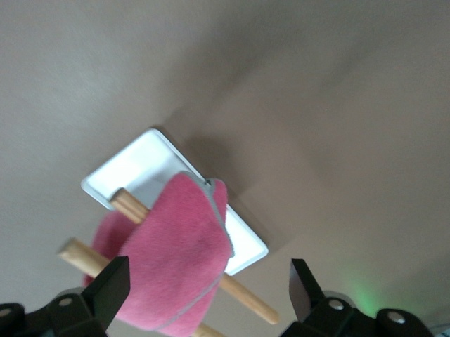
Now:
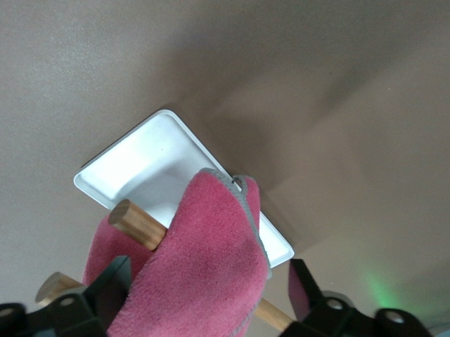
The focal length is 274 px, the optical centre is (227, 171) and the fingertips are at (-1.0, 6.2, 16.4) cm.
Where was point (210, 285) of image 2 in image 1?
[181, 252]
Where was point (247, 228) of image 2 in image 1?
[211, 213]
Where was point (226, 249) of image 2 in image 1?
[193, 226]
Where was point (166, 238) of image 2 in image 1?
[148, 214]
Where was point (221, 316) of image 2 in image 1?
[190, 278]
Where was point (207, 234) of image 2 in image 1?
[179, 215]
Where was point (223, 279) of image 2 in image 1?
[192, 249]
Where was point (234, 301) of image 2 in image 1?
[201, 267]
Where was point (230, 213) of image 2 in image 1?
[197, 200]
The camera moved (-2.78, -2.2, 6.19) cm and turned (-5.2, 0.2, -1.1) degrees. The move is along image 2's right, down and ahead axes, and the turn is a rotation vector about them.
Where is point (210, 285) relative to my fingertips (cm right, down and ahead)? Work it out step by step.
Match in image 1: (181, 252)
Lens distortion: small
Corrected for the turn = (181, 252) rotated by (5.2, -0.2, 1.1) degrees = (180, 225)
Parallax in y = 225 - 285 = -60 px
Pixels from centre = 225 - 171 = 54 px
Depth = (focal length * move down - pixels from centre * move ahead) / parallax = (274 * (-2.2) - 54 * 6.19) / (-60) = (-602.8 - 334.26) / (-60) = -937.06 / (-60) = 15.6 cm
Right of the camera = (x - centre x) * depth / focal length = (210 - 227) * 15.6 / 274 = -1.0 cm
Down from the camera = (y - centre y) * depth / focal length = (285 - 171) * 15.6 / 274 = 6.5 cm
Offset = (right, down, depth) - fingertips = (-1.0, 6.5, 15.6) - (-1.0, 6.2, 16.4) = (0.0, 0.3, -0.8) cm
Between the fingers? yes
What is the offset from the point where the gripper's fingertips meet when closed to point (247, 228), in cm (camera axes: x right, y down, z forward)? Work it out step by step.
Match in image 1: (211, 213)
Lens distortion: small
Corrected for the turn = (211, 213) rotated by (5.2, -0.2, 1.1) degrees = (210, 188)
Parallax in y = 188 - 228 = -40 px
Pixels from centre = 188 - 171 = 17 px
Depth = (focal length * move down - pixels from centre * move ahead) / parallax = (274 * (-2.2) - 17 * 6.19) / (-40) = (-602.8 - 105.23) / (-40) = -708.03 / (-40) = 17.7 cm
Right of the camera = (x - centre x) * depth / focal length = (247 - 227) * 17.7 / 274 = 1.3 cm
Down from the camera = (y - centre y) * depth / focal length = (228 - 171) * 17.7 / 274 = 3.7 cm
Offset = (right, down, depth) - fingertips = (1.3, 3.7, 17.7) - (-1.0, 6.2, 16.4) = (2.3, -2.5, 1.3) cm
Between the fingers? no
